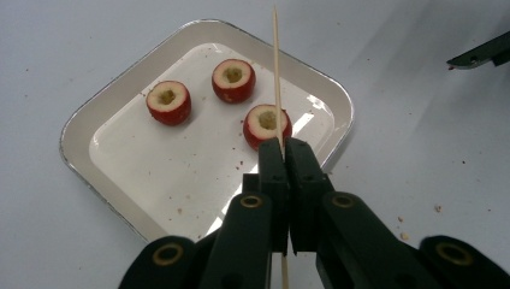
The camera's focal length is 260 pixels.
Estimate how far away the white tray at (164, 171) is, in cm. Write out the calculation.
True size ≈ 15.0 cm
Edges: (110, 206), (266, 45)
Size in pixels = √((266 - 110)² + (206 - 45)²) = 224 px
Distance = focal length · true size / size in pixels = 260 · 15.0 / 224 = 17.4 cm
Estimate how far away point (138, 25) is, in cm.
23.4
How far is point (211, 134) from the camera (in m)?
0.18
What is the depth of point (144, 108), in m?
0.19
